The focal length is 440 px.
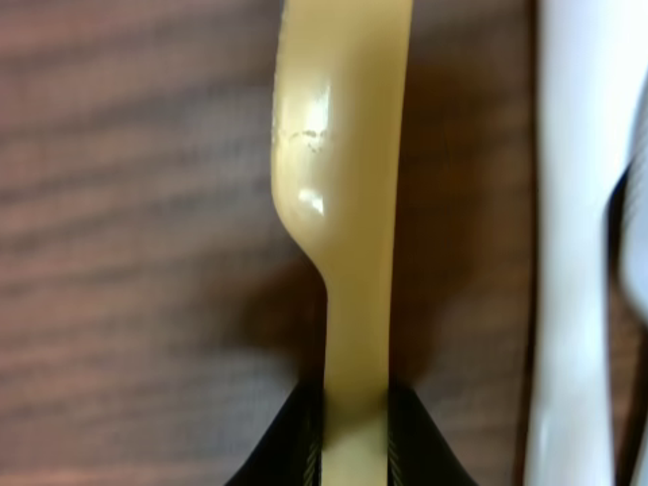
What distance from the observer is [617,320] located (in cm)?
8.8

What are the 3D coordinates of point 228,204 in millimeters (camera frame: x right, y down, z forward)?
(-18, -7, 83)

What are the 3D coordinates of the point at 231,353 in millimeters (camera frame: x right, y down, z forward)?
(-19, 23, 93)

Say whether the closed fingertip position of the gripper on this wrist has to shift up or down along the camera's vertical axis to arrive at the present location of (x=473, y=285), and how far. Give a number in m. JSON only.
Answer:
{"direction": "up", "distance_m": 0.026}

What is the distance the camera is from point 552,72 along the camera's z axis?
0.073 metres

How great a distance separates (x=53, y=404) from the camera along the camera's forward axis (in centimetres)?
9.8

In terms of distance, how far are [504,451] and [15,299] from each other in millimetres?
110

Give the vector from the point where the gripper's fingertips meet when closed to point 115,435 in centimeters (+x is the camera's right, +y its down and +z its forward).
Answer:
(-5.2, 0.8, 0.6)

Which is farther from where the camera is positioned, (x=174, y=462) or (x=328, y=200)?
(x=174, y=462)

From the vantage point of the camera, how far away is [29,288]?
0.089m

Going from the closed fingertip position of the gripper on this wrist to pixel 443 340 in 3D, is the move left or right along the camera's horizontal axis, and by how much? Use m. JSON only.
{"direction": "right", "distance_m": 0.019}

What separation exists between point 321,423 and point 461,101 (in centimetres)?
6.7

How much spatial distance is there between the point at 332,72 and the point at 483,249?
4.4cm

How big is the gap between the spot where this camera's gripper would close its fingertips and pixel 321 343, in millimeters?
15

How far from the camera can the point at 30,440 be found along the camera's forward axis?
0.101 m

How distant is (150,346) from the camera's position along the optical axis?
9.3cm

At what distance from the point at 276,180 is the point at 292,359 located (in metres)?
0.039

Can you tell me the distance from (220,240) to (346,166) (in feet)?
0.092

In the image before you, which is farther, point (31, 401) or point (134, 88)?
point (31, 401)

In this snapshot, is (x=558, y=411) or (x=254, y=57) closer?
(x=254, y=57)

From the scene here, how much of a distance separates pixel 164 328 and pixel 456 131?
0.069 metres

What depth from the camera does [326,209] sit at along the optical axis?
0.259ft

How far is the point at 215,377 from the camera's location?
95mm

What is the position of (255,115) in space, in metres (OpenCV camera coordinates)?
(-0.012, -0.022, 0.078)

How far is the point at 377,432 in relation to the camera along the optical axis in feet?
0.305
